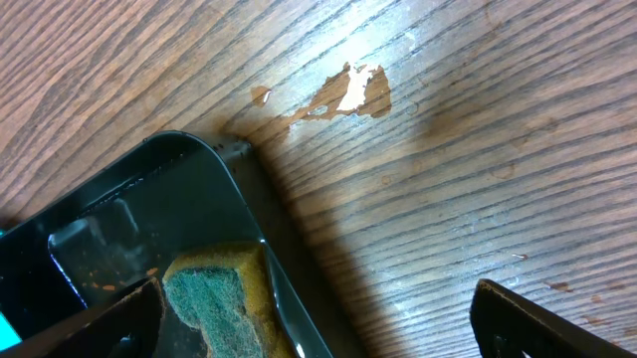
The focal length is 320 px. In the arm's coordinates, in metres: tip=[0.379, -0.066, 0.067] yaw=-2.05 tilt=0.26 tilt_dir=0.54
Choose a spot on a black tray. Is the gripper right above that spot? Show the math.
Black tray: pixel (182, 197)
Going straight down, the gripper lands at: (348, 204)
Offset right in the picture ≈ -0.093 m
Offset up in the picture ≈ -0.002 m
Picture right, in the arm's axes = (cos(yaw), sin(yaw)) = (cos(-2.05), sin(-2.05)) = (-0.461, -0.887)
Picture up, in the arm's axes = (-sin(yaw), cos(yaw)) = (0.887, -0.461)
Move = offset right × picture right + offset up × picture up = -0.093 × (-0.461, -0.887) + (-0.002) × (0.887, -0.461) = (0.041, 0.083) m
Goal = tip + move = (0.379, -0.066) + (0.041, 0.083) = (0.420, 0.017) m
Length of the move = √(0.041² + 0.083²) = 0.093 m
Lined up (within 0.02 m)? 0.093 ≥ 0.02, so no
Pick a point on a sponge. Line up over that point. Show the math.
Sponge: pixel (215, 279)
Going straight down, the gripper lands at: (348, 204)
Offset right in the picture ≈ -0.059 m
Offset up in the picture ≈ -0.033 m
Picture right, in the arm's axes = (cos(yaw), sin(yaw)) = (cos(-2.05), sin(-2.05)) = (-0.461, -0.887)
Picture up, in the arm's axes = (-sin(yaw), cos(yaw)) = (0.887, -0.461)
Move = offset right × picture right + offset up × picture up = -0.059 × (-0.461, -0.887) + (-0.033) × (0.887, -0.461) = (-0.002, 0.068) m
Goal = tip + move = (0.379, -0.066) + (-0.002, 0.068) = (0.377, 0.002) m
Length of the move = √((-0.002)² + 0.068²) = 0.068 m
Lined up to begin with (within 0.02 m)? 0.068 ≥ 0.02, so no
